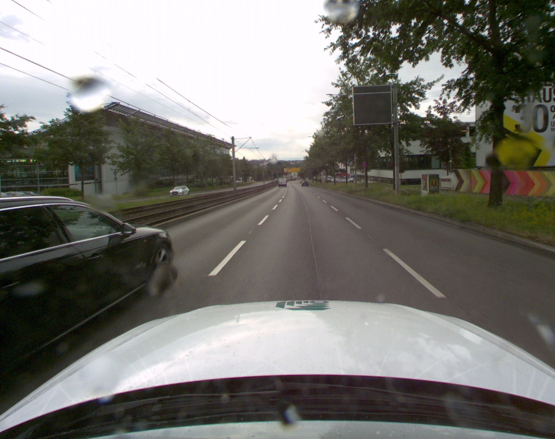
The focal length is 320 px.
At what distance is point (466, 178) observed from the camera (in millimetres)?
22399

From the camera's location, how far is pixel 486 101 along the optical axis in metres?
10.3

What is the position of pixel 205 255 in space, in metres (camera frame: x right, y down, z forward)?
(-1.46, 0.69, 6.88)

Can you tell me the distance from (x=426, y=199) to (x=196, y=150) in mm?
58873

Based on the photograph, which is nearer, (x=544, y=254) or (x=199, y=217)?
(x=544, y=254)

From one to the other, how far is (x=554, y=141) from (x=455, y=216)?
14.2 metres

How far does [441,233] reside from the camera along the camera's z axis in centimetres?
872

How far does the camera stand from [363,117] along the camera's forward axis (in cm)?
1936

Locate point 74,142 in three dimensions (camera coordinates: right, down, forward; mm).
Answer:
(-20880, -7953, 34222)

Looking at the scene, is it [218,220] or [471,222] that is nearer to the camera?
[471,222]

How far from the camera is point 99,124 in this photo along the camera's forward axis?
126 ft

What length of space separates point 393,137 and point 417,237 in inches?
582

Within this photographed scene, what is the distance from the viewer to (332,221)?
39.0 feet

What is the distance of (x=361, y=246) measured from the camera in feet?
24.4

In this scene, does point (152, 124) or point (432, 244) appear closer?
point (432, 244)

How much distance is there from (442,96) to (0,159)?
103ft

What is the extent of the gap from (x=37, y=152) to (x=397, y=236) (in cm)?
3718

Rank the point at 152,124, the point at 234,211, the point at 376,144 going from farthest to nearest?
the point at 152,124 > the point at 376,144 > the point at 234,211

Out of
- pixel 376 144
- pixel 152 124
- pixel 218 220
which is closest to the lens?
pixel 218 220

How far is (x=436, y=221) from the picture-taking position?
1137 cm

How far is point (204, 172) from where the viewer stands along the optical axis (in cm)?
7862

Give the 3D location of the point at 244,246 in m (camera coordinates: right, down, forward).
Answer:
(-0.74, 0.59, 7.57)

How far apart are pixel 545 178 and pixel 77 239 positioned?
19.2 m
